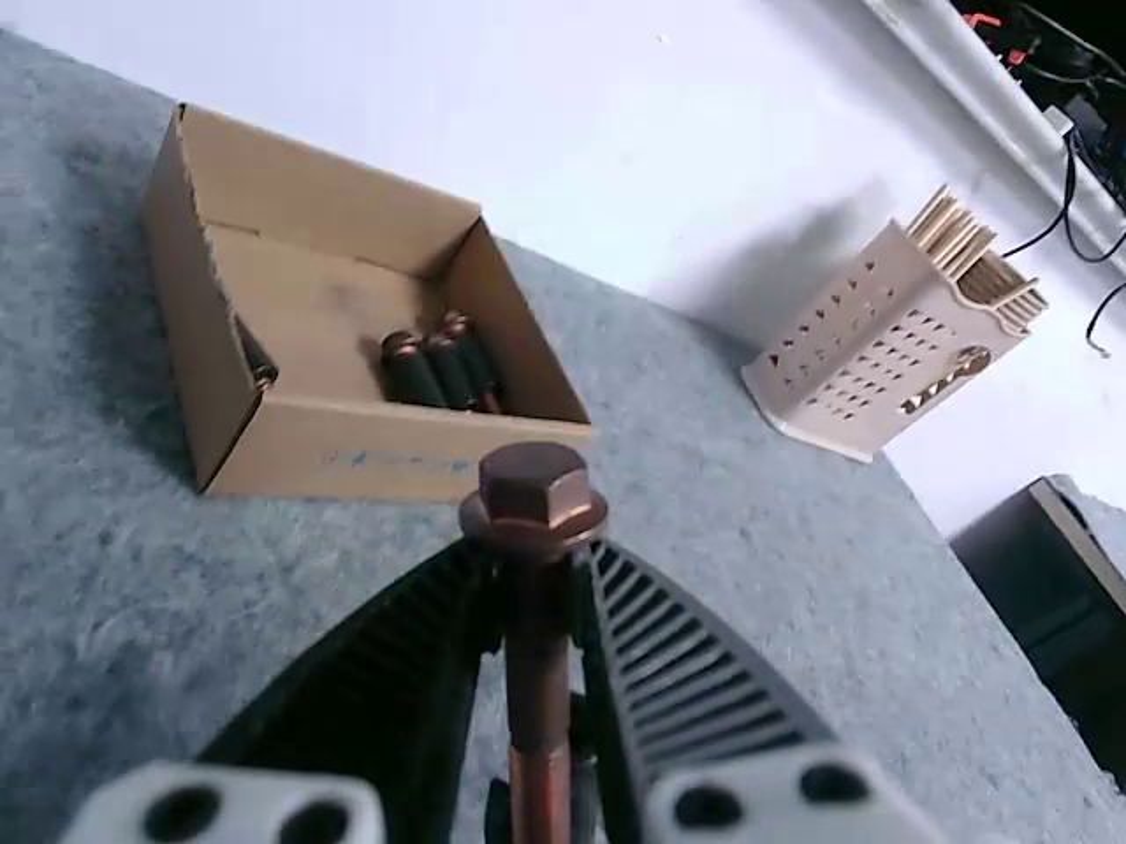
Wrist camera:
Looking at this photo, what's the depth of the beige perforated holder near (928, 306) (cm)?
54.4

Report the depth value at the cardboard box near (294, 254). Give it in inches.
14.8

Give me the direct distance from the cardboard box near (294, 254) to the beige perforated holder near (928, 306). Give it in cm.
41.2

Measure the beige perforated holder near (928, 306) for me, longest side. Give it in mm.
197

